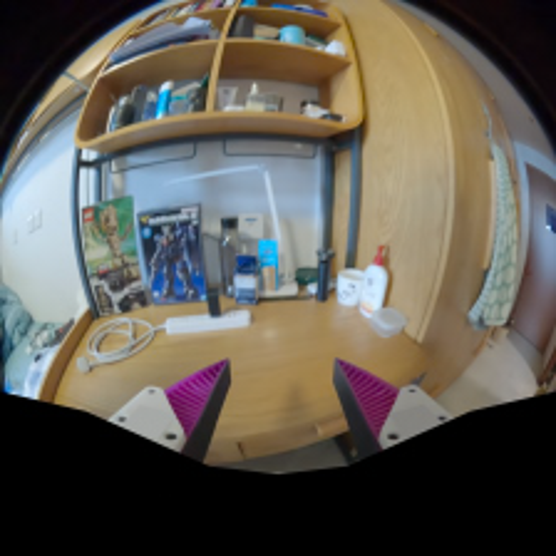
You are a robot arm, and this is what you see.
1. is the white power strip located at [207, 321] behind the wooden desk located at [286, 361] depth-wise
Yes.
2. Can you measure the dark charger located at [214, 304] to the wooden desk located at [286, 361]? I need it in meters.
~0.23 meters
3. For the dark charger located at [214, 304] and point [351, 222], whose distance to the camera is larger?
It's point [351, 222].
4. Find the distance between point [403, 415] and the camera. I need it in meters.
Its depth is about 0.07 meters.
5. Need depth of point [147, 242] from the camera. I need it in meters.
I'd say 0.54 meters.
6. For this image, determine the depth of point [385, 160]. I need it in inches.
Roughly 18 inches.
